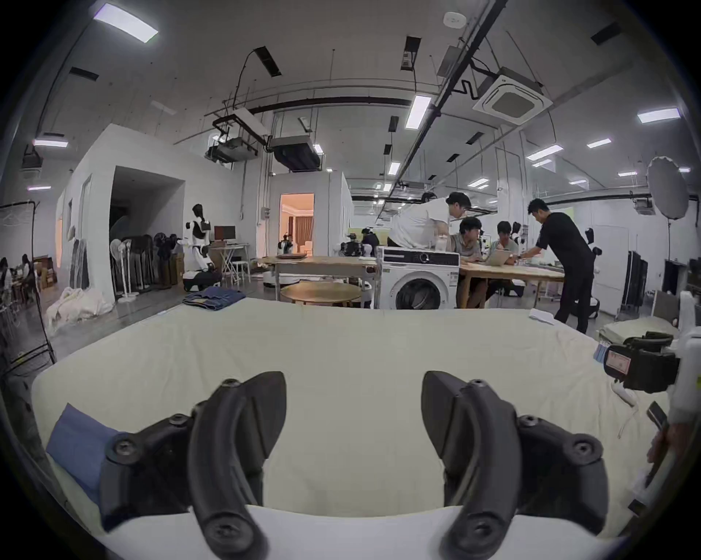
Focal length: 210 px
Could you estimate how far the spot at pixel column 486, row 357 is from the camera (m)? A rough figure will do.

0.50 meters

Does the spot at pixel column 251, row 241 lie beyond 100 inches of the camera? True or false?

True

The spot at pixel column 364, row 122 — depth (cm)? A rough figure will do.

567 centimeters

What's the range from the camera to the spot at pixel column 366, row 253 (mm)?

2794 millimeters

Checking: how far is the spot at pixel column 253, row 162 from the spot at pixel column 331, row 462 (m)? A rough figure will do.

6.73 meters

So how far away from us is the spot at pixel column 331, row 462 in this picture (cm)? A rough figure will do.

22 centimeters

